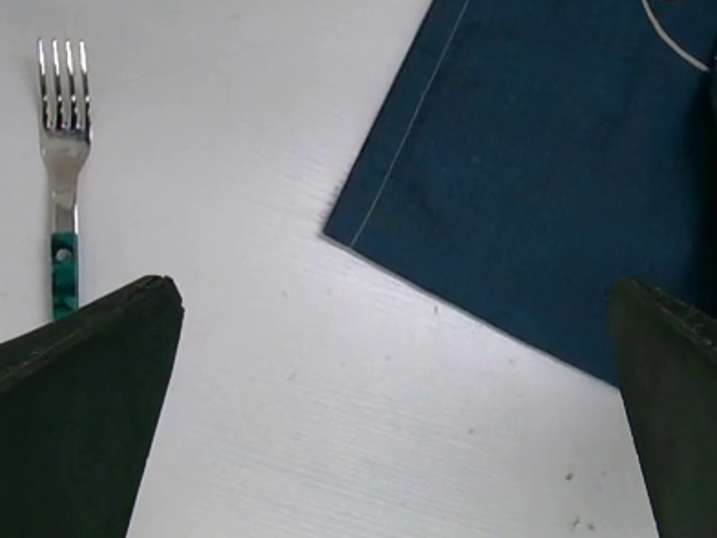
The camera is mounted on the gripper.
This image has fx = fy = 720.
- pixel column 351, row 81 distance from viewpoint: 42.4 centimeters.
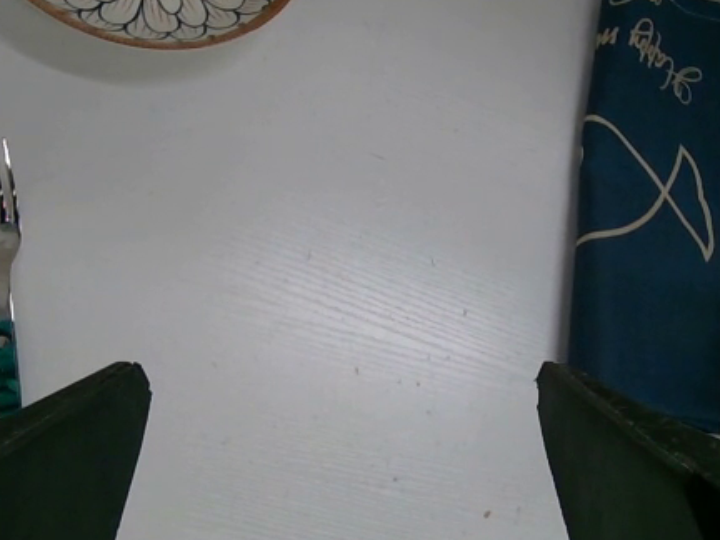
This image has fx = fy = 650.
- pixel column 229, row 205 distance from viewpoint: 41.0 centimeters.
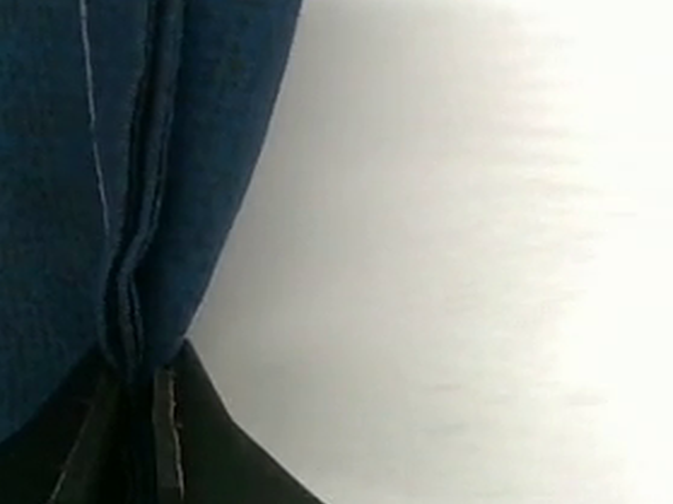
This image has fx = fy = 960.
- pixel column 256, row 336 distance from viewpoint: 14.8 centimeters.
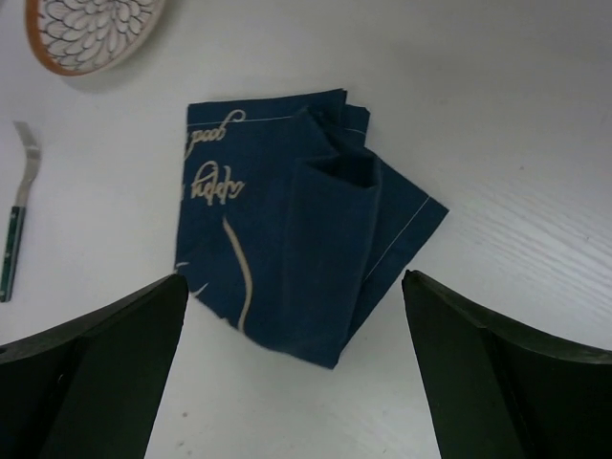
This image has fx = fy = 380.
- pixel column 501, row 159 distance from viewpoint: 26.4 centimeters.
